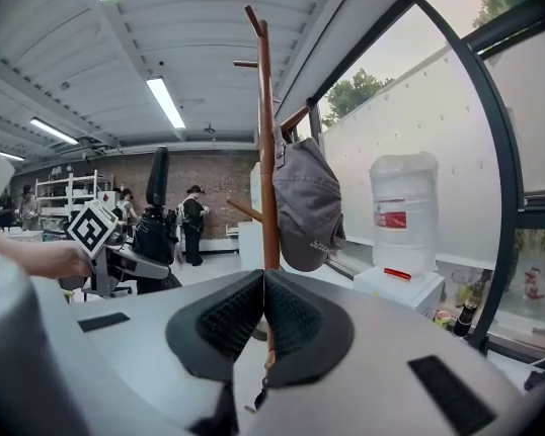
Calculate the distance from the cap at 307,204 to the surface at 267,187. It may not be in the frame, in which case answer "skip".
approximately 0.09 metres
